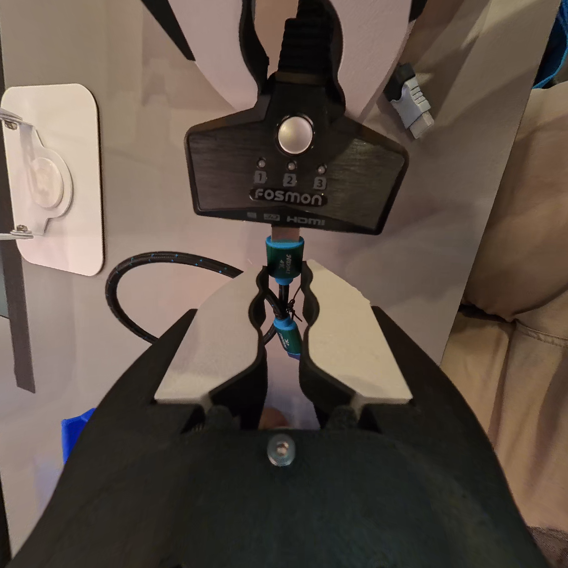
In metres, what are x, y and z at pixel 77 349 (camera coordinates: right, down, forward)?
(-0.316, 0.100, 0.364)

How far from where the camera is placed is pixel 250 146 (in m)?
0.102

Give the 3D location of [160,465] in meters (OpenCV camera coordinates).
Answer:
(-0.024, 0.035, 0.047)

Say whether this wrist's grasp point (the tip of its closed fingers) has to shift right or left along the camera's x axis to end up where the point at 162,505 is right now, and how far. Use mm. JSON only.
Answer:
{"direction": "left", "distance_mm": 21}

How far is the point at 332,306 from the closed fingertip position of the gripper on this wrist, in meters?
0.056

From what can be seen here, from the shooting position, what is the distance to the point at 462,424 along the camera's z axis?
57mm

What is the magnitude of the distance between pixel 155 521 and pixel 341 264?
212mm

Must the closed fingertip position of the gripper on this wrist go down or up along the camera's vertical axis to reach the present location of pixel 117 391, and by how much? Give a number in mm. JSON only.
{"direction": "down", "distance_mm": 39}

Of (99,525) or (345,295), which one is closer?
(99,525)

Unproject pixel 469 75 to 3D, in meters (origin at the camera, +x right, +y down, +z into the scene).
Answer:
(0.138, -0.155, 0.177)

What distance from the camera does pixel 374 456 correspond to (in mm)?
48

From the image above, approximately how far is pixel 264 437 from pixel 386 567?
2.7 cm

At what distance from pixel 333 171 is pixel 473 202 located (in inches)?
6.19

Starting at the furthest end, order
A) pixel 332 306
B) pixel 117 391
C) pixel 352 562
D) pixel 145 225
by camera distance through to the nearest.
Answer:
1. pixel 145 225
2. pixel 332 306
3. pixel 117 391
4. pixel 352 562

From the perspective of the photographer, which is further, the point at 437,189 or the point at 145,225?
the point at 145,225

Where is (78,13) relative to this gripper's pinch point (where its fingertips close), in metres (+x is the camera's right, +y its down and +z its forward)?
(-0.226, -0.288, 0.120)

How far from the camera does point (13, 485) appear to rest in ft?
1.685

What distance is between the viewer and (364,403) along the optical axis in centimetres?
6.2

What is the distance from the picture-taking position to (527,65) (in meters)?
0.167

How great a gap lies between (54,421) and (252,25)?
0.610 m

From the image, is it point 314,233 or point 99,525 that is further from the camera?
point 314,233

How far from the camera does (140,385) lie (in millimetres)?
65

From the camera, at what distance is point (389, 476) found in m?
0.045

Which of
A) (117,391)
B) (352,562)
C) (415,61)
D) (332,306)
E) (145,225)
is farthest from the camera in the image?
(145,225)

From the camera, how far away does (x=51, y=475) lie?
0.458 metres

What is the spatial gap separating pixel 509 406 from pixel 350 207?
0.260 metres

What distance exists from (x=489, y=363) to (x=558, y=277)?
0.099m
